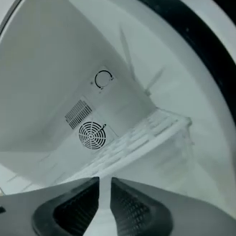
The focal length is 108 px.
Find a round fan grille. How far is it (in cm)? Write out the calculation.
Position in the image: (91, 135)
Opposite edges: (92, 121), (92, 149)
Apparent size = 149 - 121 = 28 px
Real size ~ 7.9 cm
Distance from the camera = focal length * real size / apparent size = 108 * 7.9 / 28 = 30.5 cm
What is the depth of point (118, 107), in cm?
25.9
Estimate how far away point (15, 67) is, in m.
0.117
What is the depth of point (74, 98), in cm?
28.5
